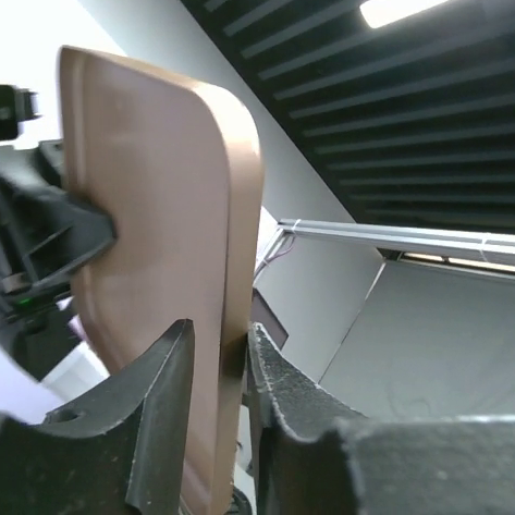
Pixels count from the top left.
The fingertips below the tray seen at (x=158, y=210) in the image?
Yes.
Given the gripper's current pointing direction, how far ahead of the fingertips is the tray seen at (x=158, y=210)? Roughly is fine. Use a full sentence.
Only counting the approach direction, the tray seen at (x=158, y=210) is forward of the fingertip plane by 0.06 m.
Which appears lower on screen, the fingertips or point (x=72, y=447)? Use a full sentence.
Point (x=72, y=447) is lower in the picture.
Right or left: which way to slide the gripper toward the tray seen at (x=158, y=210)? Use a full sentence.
To reach the tray seen at (x=158, y=210), the hand has to go left.
